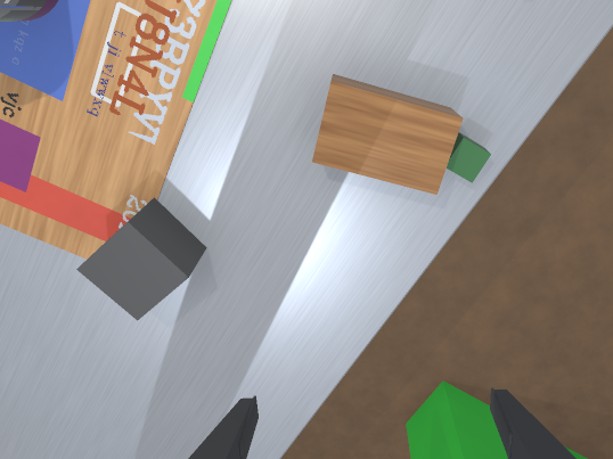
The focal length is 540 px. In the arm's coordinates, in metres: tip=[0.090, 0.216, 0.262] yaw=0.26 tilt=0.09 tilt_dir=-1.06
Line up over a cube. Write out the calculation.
Cube: pixel (467, 157)
Where the gripper would land: (358, 182)
Error right in the image ≈ 0.078 m
Error up in the image ≈ 0.022 m
Image right, in the arm's axes = (cos(yaw), sin(yaw)) = (cos(0.26), sin(0.26)) = (0.966, 0.257)
Image up, in the arm's axes = (-sin(yaw), cos(yaw)) = (-0.257, 0.966)
Move = error right · image right + error up · image up = 0.078 · (0.966, 0.257) + 0.022 · (-0.257, 0.966) = (0.070, 0.041) m
New position = tip + move = (0.090, 0.216) + (0.070, 0.041) = (0.160, 0.257) m
Distance to move = √(0.070² + 0.041²) = 0.081 m
Lined up to begin with (within 0.02 m)? 0.081 ≥ 0.02, so no
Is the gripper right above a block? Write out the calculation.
Block: pixel (385, 134)
Where the gripper would land: (358, 182)
Error right in the image ≈ 0.019 m
Error up in the image ≈ 0.045 m
Image right, in the arm's axes = (cos(yaw), sin(yaw)) = (cos(0.26), sin(0.26)) = (0.966, 0.257)
Image up, in the arm's axes = (-sin(yaw), cos(yaw)) = (-0.257, 0.966)
Move = error right · image right + error up · image up = 0.019 · (0.966, 0.257) + 0.045 · (-0.257, 0.966) = (0.007, 0.048) m
New position = tip + move = (0.090, 0.216) + (0.007, 0.048) = (0.097, 0.264) m
Distance to move = √(0.007² + 0.048²) = 0.049 m
Lined up (within 0.02 m)? 0.049 ≥ 0.02, so no
